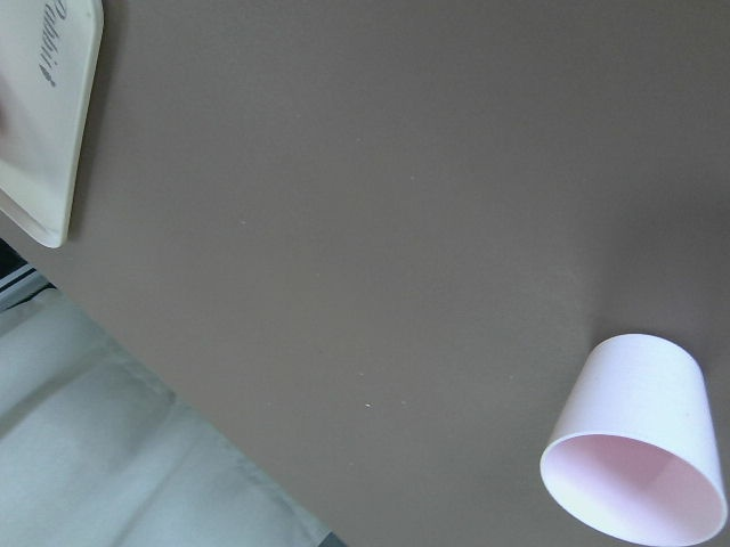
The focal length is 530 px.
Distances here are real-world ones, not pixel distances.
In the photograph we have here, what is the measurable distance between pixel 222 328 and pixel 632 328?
1.084 feet

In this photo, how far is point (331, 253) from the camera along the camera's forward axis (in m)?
0.358

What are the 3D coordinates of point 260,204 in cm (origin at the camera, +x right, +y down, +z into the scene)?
(-7.2, -4.9, 36.3)

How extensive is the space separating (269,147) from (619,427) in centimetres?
24.5

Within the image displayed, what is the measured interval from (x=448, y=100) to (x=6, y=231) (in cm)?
51.6

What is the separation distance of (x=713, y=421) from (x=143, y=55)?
40.4 cm

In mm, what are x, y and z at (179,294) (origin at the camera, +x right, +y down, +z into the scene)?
(-166, 16, 475)

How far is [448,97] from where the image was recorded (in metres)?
0.260

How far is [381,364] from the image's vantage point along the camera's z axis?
399mm

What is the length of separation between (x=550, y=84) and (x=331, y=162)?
131 millimetres

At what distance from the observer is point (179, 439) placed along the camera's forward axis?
110.5cm

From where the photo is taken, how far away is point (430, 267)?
0.324 meters

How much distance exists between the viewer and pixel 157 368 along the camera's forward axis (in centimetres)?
58.3

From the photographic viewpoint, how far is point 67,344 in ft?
3.510

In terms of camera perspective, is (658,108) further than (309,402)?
No

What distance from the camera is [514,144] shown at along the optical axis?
0.844 ft

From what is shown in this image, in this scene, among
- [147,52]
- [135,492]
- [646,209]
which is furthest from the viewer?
[135,492]

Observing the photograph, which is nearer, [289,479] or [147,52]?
[147,52]

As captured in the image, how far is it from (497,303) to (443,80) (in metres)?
0.133

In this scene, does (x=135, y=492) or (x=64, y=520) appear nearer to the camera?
(x=64, y=520)

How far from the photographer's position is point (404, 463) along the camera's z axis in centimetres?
46.2

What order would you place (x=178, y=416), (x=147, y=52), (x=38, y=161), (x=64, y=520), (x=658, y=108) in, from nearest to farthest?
(x=658, y=108), (x=147, y=52), (x=38, y=161), (x=64, y=520), (x=178, y=416)

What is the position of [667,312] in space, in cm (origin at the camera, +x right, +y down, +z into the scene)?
(15.4, 1.8, 27.0)
